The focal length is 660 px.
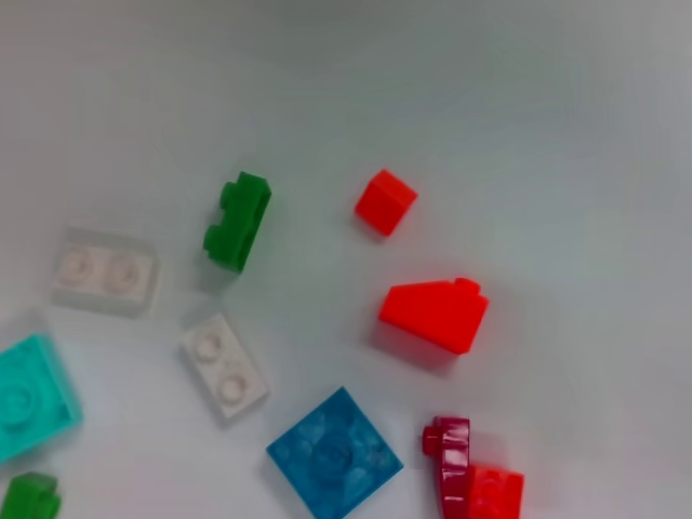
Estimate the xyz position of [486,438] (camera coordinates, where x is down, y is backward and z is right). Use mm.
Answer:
(58, -221, 49)

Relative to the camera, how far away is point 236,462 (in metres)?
0.219

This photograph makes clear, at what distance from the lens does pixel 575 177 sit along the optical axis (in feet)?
0.778

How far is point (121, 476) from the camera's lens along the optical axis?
21.8cm

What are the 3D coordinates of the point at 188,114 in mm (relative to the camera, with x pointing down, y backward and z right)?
(-55, -241, -55)

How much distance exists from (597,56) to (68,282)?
0.671 ft

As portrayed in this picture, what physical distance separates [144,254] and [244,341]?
0.047 meters

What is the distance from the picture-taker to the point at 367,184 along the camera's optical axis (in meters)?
0.237

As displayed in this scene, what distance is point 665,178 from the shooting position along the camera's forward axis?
23.7cm

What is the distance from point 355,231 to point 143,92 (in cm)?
9.3

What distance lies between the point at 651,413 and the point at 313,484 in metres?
0.115

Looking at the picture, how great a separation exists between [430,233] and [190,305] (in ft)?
0.288

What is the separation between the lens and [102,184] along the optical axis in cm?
23.6

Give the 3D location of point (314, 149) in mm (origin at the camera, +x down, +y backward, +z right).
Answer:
(-42, -239, -9)

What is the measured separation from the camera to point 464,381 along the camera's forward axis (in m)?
0.224

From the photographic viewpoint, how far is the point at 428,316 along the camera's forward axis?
214mm

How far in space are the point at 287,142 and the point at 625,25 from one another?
0.439 feet

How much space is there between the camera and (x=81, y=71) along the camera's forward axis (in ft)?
0.801
